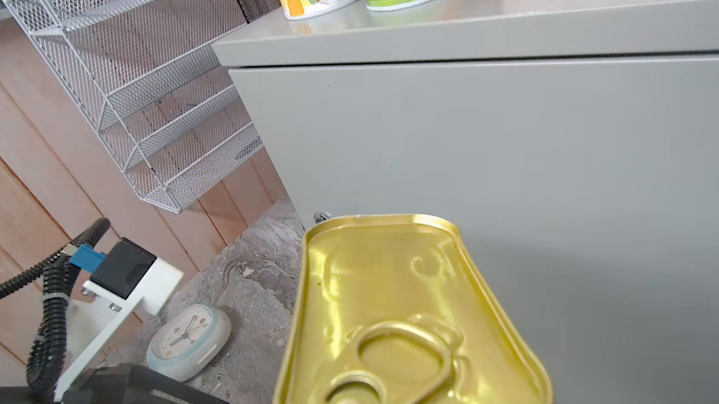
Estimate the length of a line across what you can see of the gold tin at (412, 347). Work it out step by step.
Actual size: about 4.9 cm
Edge pixels: (286, 351), (525, 344)
Size in the image = sqrt((525 - 286)^2 + (351 - 344)^2) = 239 px
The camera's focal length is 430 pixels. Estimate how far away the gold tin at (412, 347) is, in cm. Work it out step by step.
Depth = focal length * actual size / size in the image = 430 * 4.9 / 239 = 8.8 cm
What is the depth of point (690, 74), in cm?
17.9
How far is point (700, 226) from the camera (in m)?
0.215
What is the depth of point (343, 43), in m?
0.277
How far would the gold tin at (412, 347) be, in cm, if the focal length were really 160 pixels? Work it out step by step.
Depth = focal length * actual size / size in the image = 160 * 4.9 / 239 = 3.3 cm
